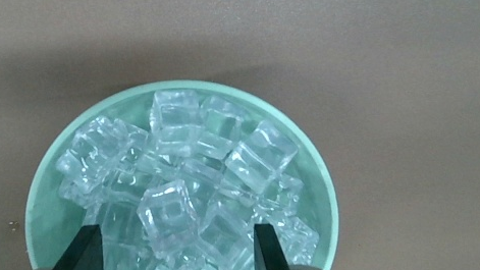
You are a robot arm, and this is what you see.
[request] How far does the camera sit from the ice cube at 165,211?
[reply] 18.5 cm.
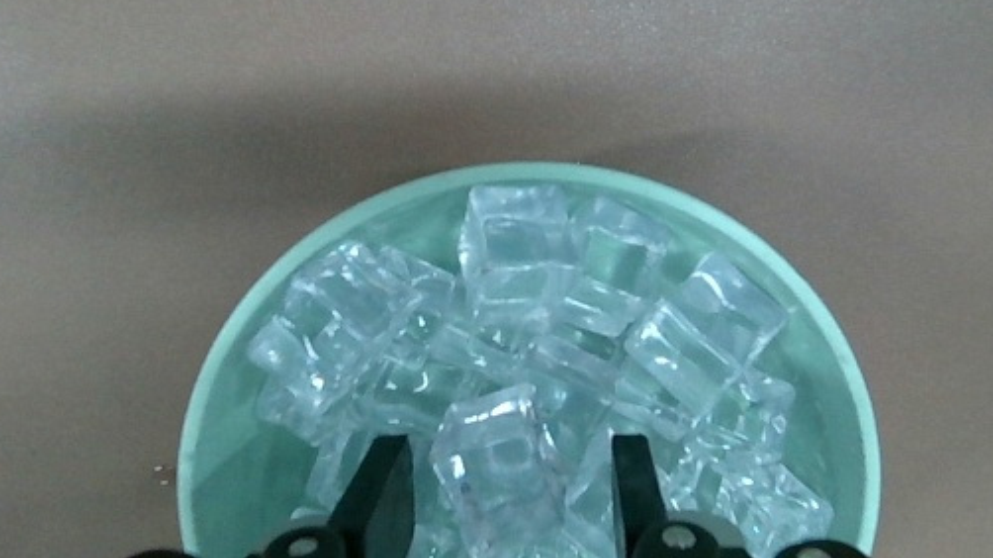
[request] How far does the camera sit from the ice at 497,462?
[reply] 15.9 cm.
